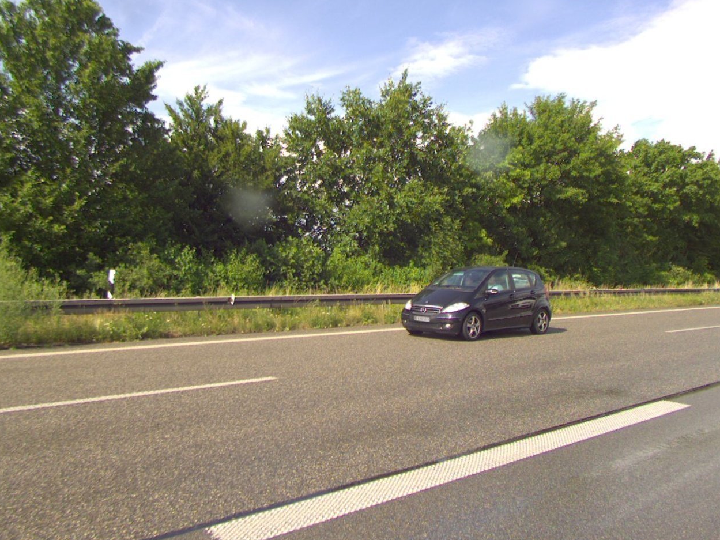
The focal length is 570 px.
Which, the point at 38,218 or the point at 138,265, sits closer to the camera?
the point at 38,218

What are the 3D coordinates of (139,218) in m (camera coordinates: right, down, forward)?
(-6.26, -1.42, 15.80)

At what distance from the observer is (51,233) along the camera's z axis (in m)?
13.6

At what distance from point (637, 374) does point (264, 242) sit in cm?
1657

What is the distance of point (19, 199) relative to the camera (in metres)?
13.8

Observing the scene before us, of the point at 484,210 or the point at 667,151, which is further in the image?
the point at 667,151

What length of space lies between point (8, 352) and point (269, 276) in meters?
10.1

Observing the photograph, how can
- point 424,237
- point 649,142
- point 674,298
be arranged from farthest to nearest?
1. point 649,142
2. point 674,298
3. point 424,237

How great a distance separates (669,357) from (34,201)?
548 inches

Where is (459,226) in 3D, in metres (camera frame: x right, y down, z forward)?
(4.12, -1.75, 24.38)

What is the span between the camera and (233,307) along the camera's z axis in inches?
533

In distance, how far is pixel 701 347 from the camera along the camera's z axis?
11.8 metres

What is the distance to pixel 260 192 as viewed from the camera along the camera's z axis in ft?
65.9

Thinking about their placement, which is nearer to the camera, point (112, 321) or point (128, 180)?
point (112, 321)

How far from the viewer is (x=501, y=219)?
2856 cm

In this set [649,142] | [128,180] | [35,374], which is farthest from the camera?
[649,142]

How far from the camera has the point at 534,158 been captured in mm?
27563

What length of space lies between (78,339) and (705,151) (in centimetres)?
3792

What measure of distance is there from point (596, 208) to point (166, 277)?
2357cm

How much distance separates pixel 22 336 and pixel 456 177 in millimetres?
18603

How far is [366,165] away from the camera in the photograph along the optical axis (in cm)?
2279

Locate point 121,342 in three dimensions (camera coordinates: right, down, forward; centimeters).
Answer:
(-449, 132, 1042)

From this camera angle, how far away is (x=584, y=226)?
101ft
